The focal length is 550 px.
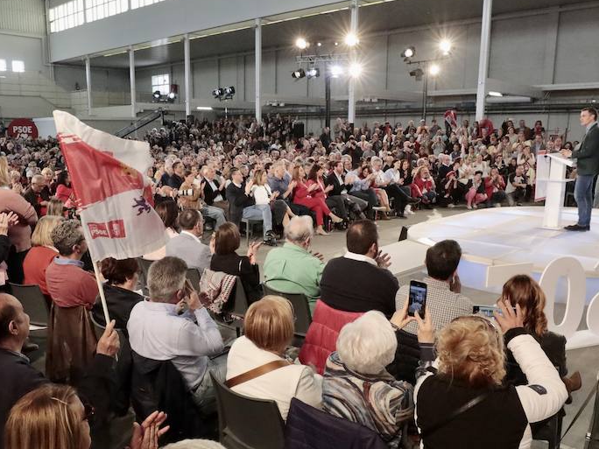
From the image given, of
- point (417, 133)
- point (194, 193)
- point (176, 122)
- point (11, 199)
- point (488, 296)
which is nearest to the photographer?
point (11, 199)

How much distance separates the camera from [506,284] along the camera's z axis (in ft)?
8.84

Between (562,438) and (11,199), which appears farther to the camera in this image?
(11,199)

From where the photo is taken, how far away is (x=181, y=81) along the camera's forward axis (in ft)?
109

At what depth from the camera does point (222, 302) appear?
3949 mm

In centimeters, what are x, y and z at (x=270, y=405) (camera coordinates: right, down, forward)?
(-13, 73, 218)

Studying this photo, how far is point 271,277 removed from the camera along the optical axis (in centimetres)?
422

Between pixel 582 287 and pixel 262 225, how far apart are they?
5.62 m

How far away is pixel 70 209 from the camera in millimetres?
6558

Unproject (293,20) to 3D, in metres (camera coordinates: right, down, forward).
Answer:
(-0.33, -7.87, 21.68)

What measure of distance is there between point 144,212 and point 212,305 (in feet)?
3.78

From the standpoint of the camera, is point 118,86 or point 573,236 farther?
point 118,86

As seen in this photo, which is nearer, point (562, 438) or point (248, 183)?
point (562, 438)

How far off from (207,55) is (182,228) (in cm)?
2756

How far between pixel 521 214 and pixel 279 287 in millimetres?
6649

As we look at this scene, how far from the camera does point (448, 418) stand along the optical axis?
1761 millimetres

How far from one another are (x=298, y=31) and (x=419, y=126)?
26.6ft

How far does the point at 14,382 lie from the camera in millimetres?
1888

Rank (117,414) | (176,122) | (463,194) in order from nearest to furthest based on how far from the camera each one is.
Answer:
1. (117,414)
2. (463,194)
3. (176,122)

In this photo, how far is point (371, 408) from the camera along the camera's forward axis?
80.8 inches

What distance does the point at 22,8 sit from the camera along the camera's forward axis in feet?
102

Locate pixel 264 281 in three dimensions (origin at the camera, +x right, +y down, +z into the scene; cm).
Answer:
(-30, 46, 437)

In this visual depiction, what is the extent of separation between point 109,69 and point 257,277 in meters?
34.1
